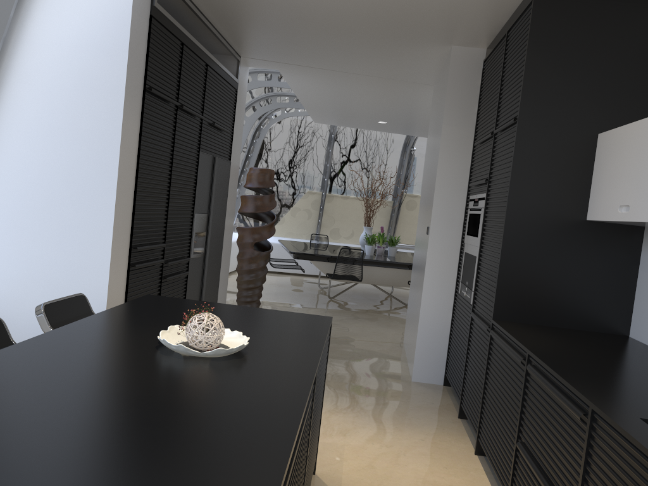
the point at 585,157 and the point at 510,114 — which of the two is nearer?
the point at 585,157

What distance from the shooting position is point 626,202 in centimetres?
287

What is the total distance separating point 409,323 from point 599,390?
3821mm

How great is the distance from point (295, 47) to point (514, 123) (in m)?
2.58

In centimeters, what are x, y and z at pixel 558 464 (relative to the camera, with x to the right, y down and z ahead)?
(92, 86, 219)

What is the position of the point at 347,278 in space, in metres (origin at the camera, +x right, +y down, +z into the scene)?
(0.33, 0.50, 7.91)

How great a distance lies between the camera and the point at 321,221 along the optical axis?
1149 cm

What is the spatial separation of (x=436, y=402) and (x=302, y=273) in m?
7.11

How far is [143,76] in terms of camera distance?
368 centimetres

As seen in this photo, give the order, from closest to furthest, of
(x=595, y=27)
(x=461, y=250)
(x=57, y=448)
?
(x=57, y=448)
(x=595, y=27)
(x=461, y=250)

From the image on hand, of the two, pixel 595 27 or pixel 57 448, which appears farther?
pixel 595 27

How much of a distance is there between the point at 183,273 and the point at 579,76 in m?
3.33

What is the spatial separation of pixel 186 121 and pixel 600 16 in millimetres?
3021

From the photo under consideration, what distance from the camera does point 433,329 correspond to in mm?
4879

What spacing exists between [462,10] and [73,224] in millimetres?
2986

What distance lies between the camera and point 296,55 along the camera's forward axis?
5585 mm

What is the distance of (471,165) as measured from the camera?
4764mm

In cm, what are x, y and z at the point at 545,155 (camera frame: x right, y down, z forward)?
(132, -52, 336)

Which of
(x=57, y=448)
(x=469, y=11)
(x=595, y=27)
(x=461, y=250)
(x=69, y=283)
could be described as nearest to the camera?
(x=57, y=448)

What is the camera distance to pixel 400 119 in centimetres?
865

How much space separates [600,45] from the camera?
3303mm

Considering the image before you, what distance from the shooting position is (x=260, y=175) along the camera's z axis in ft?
22.3

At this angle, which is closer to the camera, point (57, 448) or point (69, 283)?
point (57, 448)
